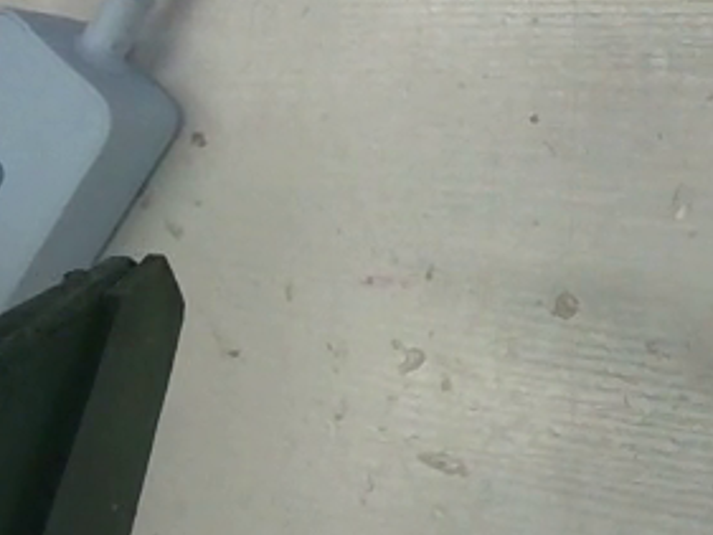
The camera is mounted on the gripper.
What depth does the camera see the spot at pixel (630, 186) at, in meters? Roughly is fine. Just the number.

0.22

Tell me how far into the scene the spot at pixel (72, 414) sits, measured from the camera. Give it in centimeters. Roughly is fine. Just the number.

12

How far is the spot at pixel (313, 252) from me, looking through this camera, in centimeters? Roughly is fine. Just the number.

25

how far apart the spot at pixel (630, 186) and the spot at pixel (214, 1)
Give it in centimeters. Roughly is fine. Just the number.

11

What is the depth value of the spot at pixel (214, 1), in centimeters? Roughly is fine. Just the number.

25

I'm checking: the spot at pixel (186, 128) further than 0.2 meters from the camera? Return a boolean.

True

